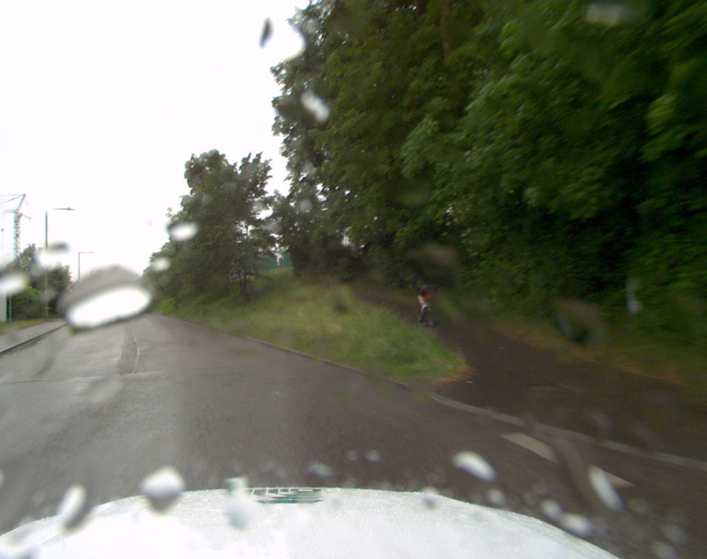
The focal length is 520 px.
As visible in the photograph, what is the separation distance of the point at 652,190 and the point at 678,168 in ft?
2.36

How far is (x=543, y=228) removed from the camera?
40.5ft

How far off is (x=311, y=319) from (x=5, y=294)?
27293 mm

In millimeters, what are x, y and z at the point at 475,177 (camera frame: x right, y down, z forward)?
(2650, -2304, 12628)

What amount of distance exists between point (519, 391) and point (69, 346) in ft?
45.4

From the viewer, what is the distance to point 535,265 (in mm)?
12732

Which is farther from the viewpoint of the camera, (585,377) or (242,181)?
(242,181)

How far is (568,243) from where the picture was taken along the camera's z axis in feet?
38.7

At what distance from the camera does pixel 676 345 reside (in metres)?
8.59

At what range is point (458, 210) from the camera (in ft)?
50.2

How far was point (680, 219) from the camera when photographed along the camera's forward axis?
8.87m

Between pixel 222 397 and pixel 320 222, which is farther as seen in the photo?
pixel 320 222

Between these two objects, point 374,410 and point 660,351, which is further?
point 660,351

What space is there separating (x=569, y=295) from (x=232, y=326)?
1282 cm

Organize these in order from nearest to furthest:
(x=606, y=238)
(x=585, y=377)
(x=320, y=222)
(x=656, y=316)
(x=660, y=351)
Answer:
(x=585, y=377)
(x=660, y=351)
(x=656, y=316)
(x=606, y=238)
(x=320, y=222)

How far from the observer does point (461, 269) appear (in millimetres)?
17041

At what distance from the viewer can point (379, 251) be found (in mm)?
24736

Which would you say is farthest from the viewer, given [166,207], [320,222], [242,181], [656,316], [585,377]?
[166,207]

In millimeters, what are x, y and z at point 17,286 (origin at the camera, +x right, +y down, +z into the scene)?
(-22904, 465, 32145)

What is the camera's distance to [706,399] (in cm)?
650

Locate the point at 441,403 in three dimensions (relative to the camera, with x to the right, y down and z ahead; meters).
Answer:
(1.05, 1.57, 6.88)

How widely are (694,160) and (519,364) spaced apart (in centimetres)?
380

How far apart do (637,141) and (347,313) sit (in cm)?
743
